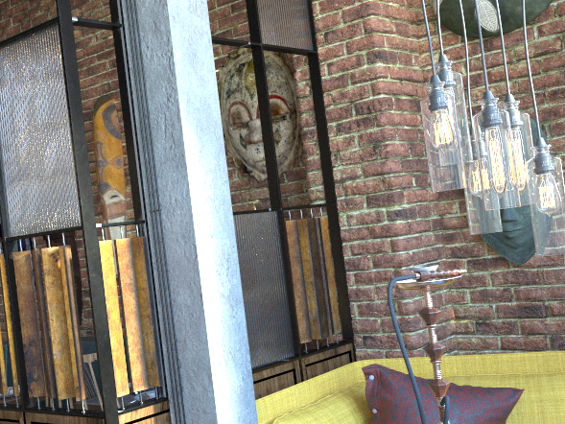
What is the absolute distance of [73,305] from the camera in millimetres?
2675

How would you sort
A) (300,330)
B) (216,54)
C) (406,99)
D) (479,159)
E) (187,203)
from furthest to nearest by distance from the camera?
(216,54) → (406,99) → (300,330) → (187,203) → (479,159)

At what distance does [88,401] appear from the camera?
345 cm

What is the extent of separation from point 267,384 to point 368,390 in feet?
1.24

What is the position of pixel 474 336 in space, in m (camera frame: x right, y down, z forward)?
(0.82, 0.54, 3.77)

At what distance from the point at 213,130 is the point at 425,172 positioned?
131 centimetres

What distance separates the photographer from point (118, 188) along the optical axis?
4.98 meters

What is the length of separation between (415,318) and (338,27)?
1.27 m

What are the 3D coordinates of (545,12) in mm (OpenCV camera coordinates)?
(1031, -790, 3509)

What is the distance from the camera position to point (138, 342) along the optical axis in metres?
2.73

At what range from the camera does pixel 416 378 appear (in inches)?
123

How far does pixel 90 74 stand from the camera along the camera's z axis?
16.9 ft

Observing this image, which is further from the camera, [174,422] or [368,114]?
[368,114]

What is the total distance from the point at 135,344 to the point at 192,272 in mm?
312

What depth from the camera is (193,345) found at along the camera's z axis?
106 inches

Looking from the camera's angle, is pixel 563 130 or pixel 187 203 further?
pixel 563 130

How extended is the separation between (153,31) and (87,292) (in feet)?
9.60

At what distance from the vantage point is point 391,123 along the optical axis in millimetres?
3575

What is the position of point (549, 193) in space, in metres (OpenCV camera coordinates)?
(0.59, -0.04, 1.98)

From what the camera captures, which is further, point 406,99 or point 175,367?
point 406,99

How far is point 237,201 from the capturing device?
4513mm

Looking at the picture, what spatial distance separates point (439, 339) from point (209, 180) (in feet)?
4.79

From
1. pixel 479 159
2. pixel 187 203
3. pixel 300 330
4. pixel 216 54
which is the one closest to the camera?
pixel 479 159
